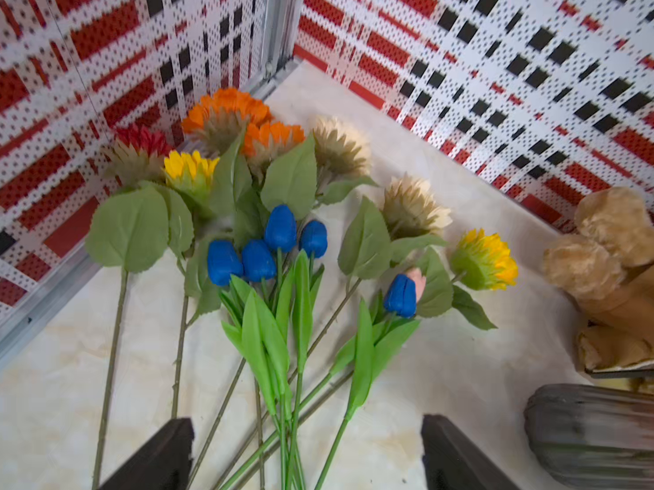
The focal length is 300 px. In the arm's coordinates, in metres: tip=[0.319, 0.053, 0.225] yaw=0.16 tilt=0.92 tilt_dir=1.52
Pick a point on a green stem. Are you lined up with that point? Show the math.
Green stem: at (125, 274)
Going straight down, the gripper lands at: (247, 414)
Error right in the image ≈ -0.130 m
Error up in the image ≈ 0.119 m
Image right, in the arm's axes = (cos(yaw), sin(yaw)) = (cos(0.16), sin(0.16)) = (0.987, 0.159)
Image up, in the arm's axes = (-sin(yaw), cos(yaw)) = (-0.159, 0.987)
Move = error right × image right + error up × image up = -0.130 × (0.987, 0.159) + 0.119 × (-0.159, 0.987) = (-0.147, 0.097) m
Target = tip + move = (0.319, 0.053) + (-0.147, 0.097) = (0.172, 0.150) m
Distance to move = √((-0.147)² + 0.097²) = 0.176 m
Lined up (within 0.02 m)? 0.176 ≥ 0.02, so no
